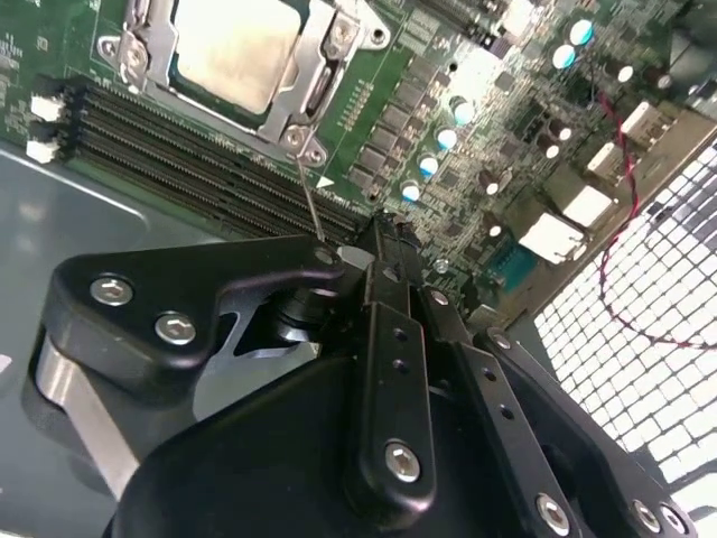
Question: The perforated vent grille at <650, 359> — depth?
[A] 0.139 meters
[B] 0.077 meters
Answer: A

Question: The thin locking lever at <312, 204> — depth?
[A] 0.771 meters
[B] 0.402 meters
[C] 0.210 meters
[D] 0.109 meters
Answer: C

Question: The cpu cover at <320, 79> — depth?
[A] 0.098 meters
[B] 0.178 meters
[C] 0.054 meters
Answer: B

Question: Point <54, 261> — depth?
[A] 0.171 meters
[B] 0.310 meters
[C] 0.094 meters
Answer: A

